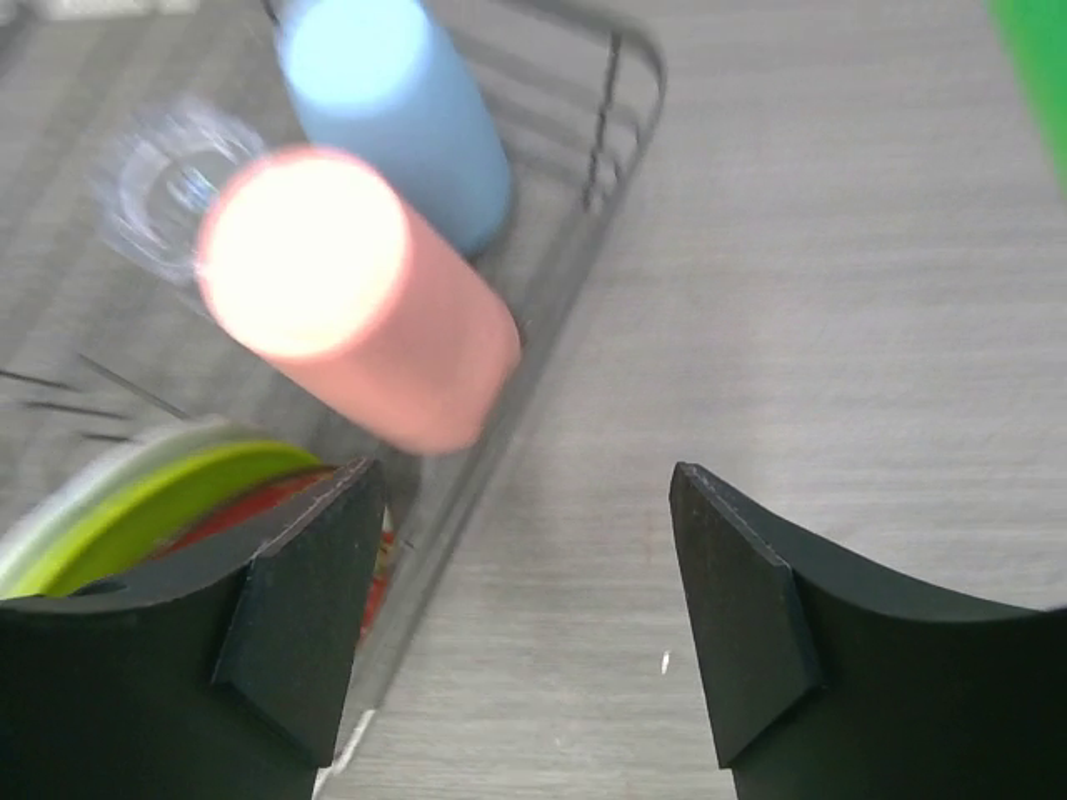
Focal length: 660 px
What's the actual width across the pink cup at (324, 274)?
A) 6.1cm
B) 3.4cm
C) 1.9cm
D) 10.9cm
A)
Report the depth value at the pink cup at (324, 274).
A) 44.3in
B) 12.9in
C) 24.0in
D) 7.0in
D)
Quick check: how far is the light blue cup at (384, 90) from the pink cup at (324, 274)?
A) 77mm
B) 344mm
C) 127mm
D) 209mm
A)
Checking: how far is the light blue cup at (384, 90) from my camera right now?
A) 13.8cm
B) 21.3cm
B)
